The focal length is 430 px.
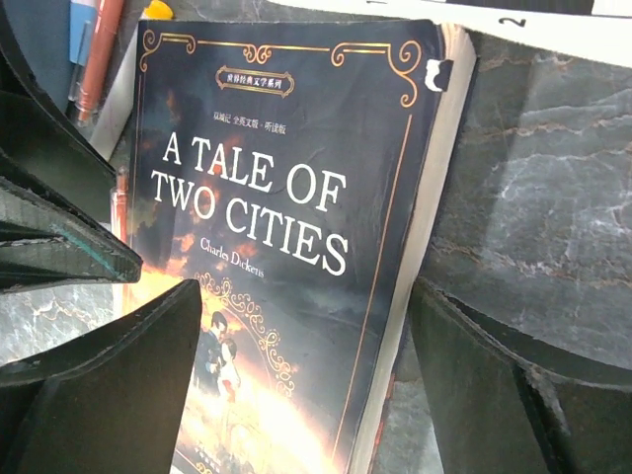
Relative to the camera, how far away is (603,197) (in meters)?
0.12

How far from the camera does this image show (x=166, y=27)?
0.18 meters

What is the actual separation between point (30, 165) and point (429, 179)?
0.18m

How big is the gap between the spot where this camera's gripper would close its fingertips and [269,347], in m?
0.03

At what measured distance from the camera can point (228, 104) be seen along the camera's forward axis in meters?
0.16

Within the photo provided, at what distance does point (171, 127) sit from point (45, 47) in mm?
117

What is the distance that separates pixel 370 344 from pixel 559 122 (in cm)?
8.5

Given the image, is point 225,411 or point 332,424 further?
point 225,411

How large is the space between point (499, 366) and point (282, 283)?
89mm

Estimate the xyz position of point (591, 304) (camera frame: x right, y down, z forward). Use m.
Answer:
(0.078, 0.019, 0.122)

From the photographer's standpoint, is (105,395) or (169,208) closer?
(105,395)

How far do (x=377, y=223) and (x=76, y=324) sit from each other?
0.25 m

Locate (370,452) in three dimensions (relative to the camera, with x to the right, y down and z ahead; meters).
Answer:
(0.020, 0.078, 0.154)

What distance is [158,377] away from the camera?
0.10 meters

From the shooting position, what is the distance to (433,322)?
0.398ft

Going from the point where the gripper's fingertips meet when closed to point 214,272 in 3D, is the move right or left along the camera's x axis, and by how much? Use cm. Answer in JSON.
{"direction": "left", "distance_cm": 3.8}

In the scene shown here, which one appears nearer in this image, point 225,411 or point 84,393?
point 84,393

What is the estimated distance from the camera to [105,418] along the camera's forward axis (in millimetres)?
78

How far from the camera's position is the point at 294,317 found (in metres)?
0.15

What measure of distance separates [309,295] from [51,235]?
10.3cm

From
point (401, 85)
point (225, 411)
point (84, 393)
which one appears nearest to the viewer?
point (84, 393)

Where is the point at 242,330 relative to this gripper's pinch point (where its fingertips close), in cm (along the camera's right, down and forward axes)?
(-2.6, 2.0, 2.0)

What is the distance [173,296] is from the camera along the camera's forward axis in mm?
122

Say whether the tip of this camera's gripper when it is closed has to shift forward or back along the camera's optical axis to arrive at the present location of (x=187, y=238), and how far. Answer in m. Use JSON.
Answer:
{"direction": "forward", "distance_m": 0.035}

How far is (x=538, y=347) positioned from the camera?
8.7cm

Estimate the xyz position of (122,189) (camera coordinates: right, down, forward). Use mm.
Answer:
(-97, -24, 213)

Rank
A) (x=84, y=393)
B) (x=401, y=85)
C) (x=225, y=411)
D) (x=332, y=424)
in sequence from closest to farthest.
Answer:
1. (x=84, y=393)
2. (x=401, y=85)
3. (x=332, y=424)
4. (x=225, y=411)
